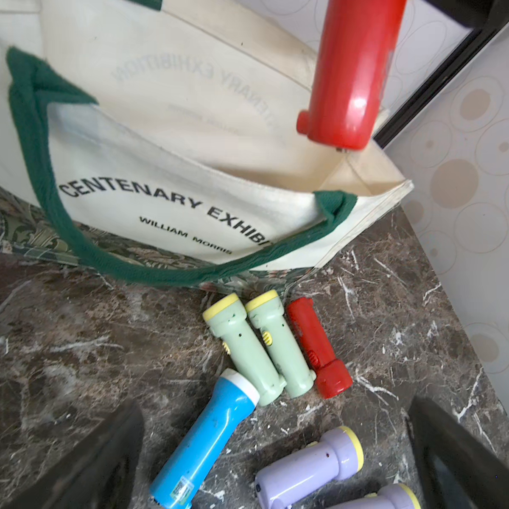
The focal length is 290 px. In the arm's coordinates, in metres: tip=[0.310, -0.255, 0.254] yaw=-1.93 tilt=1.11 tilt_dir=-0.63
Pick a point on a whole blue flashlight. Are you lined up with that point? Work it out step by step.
Whole blue flashlight: at (235, 396)
Spot straight below the gripper: (156, 438)
Error right in the image ≈ 0.060 m
Error up in the image ≈ 0.032 m
Image right, in the arm's axes = (cos(yaw), sin(yaw)) = (cos(-1.93), sin(-1.93)) = (-0.352, -0.936)
Image up, in the arm's axes = (-sin(yaw), cos(yaw)) = (0.936, -0.352)
Move = error right × image right + error up × image up = 0.060 × (-0.352, -0.936) + 0.032 × (0.936, -0.352) = (0.009, -0.067) m
New position = tip + move = (0.310, -0.255) + (0.009, -0.067) = (0.319, -0.322) m
Distance to move = √(0.009² + (-0.067)²) = 0.068 m
Lined up (within 0.02 m)? 0.068 ≥ 0.02, so no
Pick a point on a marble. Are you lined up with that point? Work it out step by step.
Marble: at (14, 345)
Spot straight below the gripper: (156, 438)
Error right in the image ≈ -0.136 m
Error up in the image ≈ 0.065 m
Image right, in the arm's axes = (cos(yaw), sin(yaw)) = (cos(-1.93), sin(-1.93)) = (-0.352, -0.936)
Image up, in the arm's axes = (-sin(yaw), cos(yaw)) = (0.936, -0.352)
Move = error right × image right + error up × image up = -0.136 × (-0.352, -0.936) + 0.065 × (0.936, -0.352) = (0.109, 0.104) m
New position = tip + move = (0.310, -0.255) + (0.109, 0.104) = (0.419, -0.151) m
Distance to move = √(0.109² + 0.104²) = 0.151 m
Lined up (within 0.02 m)? 0.151 ≥ 0.02, so no
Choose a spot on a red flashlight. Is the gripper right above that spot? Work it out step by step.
Red flashlight: at (334, 380)
Spot straight below the gripper: (156, 438)
Error right in the image ≈ 0.191 m
Error up in the image ≈ 0.058 m
Image right, in the arm's axes = (cos(yaw), sin(yaw)) = (cos(-1.93), sin(-1.93)) = (-0.352, -0.936)
Image up, in the arm's axes = (-sin(yaw), cos(yaw)) = (0.936, -0.352)
Move = error right × image right + error up × image up = 0.191 × (-0.352, -0.936) + 0.058 × (0.936, -0.352) = (-0.013, -0.199) m
New position = tip + move = (0.310, -0.255) + (-0.013, -0.199) = (0.297, -0.454) m
Distance to move = √((-0.013)² + (-0.199)²) = 0.199 m
Lined up (within 0.02 m)? 0.199 ≥ 0.02, so no
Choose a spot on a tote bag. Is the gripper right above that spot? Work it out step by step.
Tote bag: at (167, 101)
Spot straight below the gripper: (156, 438)
Error right in the image ≈ -0.069 m (measured parallel to the ground, though from here the point appears right of the landing spot)
Error up in the image ≈ 0.277 m
Image right, in the arm's axes = (cos(yaw), sin(yaw)) = (cos(-1.93), sin(-1.93)) = (-0.352, -0.936)
Image up, in the arm's axes = (-sin(yaw), cos(yaw)) = (0.936, -0.352)
Move = error right × image right + error up × image up = -0.069 × (-0.352, -0.936) + 0.277 × (0.936, -0.352) = (0.284, -0.033) m
New position = tip + move = (0.310, -0.255) + (0.284, -0.033) = (0.594, -0.288) m
Distance to move = √(0.284² + (-0.033)²) = 0.286 m
Lined up (within 0.02 m)? 0.286 ≥ 0.02, so no
